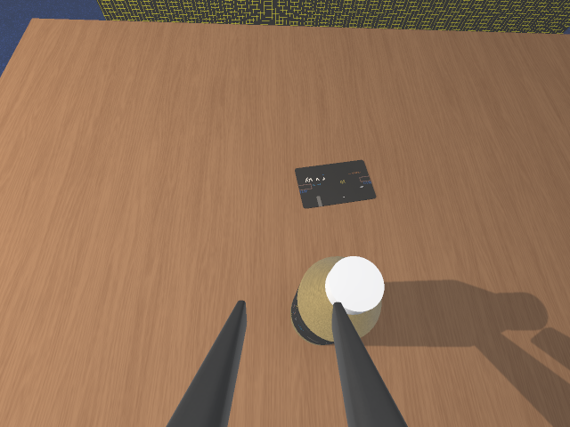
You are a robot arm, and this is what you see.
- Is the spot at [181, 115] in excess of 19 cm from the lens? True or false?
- True.
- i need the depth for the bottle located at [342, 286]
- 16.1 cm.
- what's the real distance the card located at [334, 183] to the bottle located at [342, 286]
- 20.4 cm.
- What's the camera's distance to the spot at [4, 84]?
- 39.1 cm.
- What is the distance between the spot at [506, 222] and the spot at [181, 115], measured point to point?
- 40.8 cm.
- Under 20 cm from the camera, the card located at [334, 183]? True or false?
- False.
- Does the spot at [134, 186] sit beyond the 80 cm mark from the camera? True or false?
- False.
